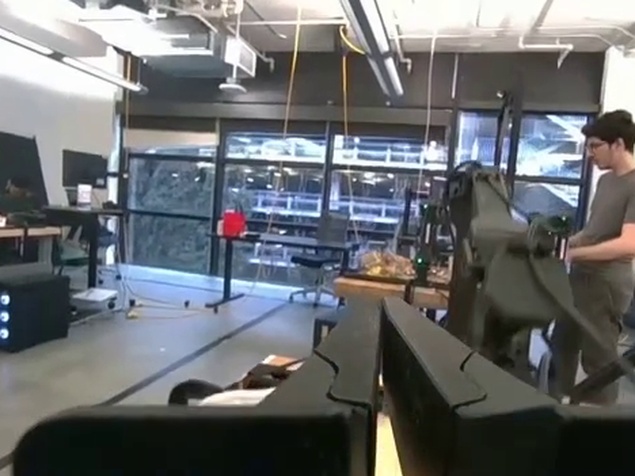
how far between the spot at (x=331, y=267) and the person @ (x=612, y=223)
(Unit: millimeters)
About 3091 millimeters.
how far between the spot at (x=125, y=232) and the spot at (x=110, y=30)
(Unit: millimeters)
About 2357 millimeters.
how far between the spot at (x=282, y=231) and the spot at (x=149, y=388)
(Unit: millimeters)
About 2701 millimeters.
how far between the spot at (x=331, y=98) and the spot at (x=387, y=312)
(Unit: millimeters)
About 5351 millimeters.
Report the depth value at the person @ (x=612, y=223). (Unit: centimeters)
About 196.0 centimeters.
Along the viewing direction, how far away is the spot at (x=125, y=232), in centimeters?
About 573.9 centimeters.
